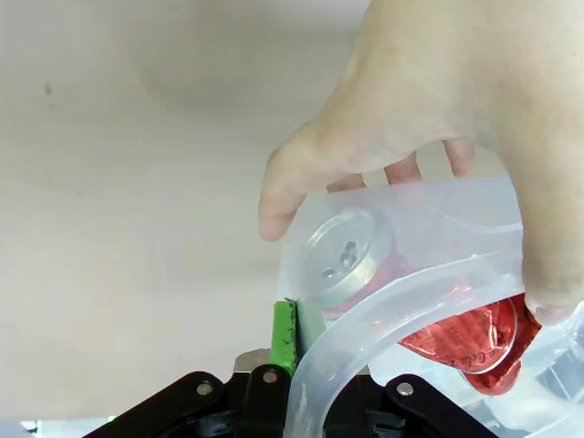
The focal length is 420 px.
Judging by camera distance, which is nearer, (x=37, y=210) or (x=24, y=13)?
(x=24, y=13)

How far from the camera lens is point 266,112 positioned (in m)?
0.33

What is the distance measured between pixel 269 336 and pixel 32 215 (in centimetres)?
28.7

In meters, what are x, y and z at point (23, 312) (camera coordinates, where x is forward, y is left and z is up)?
(0.359, 0.275, -0.095)

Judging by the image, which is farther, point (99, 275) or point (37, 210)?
point (99, 275)

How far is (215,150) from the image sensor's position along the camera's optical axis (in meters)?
0.33

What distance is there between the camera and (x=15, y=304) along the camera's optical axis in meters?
0.35

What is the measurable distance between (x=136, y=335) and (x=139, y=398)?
0.401 feet

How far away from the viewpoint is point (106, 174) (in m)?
0.31

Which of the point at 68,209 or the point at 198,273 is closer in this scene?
the point at 68,209

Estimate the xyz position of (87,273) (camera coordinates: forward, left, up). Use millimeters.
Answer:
(357, 191, -50)

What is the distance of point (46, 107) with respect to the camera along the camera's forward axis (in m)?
0.27

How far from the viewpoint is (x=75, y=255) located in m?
0.34

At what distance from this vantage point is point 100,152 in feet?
0.99

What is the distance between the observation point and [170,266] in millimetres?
379

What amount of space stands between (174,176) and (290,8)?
16.2 centimetres

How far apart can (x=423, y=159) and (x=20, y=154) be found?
363 mm
